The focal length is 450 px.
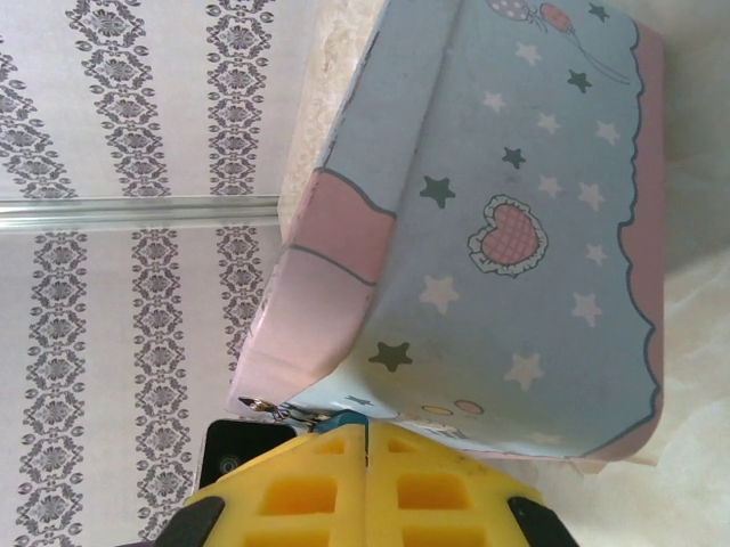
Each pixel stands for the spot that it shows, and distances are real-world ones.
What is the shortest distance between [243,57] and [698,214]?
529mm

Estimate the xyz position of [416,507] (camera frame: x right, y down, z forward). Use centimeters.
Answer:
(0.8, 3.8, 7.3)

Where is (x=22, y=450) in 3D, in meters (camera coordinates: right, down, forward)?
(-0.445, 0.224, 0.576)

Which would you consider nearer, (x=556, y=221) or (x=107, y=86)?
(x=556, y=221)

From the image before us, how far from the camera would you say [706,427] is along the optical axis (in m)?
0.126

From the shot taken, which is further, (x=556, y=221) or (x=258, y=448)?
(x=258, y=448)

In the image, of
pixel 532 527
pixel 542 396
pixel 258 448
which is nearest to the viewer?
pixel 532 527

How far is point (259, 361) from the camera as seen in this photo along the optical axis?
0.263 ft

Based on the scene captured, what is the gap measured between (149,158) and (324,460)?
686mm

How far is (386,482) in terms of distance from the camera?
0.224 ft

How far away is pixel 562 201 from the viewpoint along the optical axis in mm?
91

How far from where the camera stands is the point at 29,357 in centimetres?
62.1

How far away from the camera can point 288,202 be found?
672 mm

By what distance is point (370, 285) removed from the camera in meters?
0.072

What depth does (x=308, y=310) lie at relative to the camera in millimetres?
72

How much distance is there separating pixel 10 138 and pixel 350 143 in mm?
682

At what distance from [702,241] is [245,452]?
189 mm

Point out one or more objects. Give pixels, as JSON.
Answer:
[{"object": "padlock", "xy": [345, 421]}]
